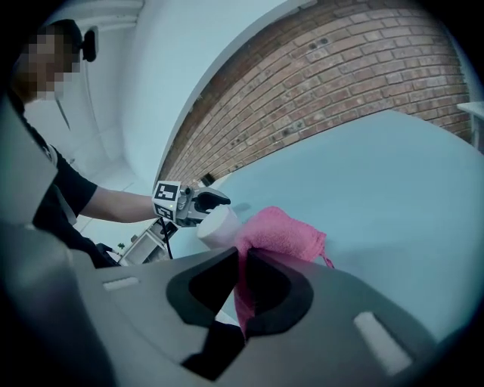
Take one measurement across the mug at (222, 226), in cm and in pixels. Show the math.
True size ~ 8.1 cm
Edge pixels: (205, 244), (235, 214)
Apparent size = sqrt((235 - 205)**2 + (244 - 214)**2) = 42 px
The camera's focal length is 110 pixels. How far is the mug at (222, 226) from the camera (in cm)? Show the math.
Distance = focal length * true size / apparent size = 110 * 8.1 / 42 = 21.2 cm
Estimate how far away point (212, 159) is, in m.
1.035
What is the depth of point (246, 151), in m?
0.822
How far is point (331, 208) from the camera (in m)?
0.174
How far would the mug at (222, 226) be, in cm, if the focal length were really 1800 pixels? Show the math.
Distance = focal length * true size / apparent size = 1800 * 8.1 / 42 = 347.1 cm
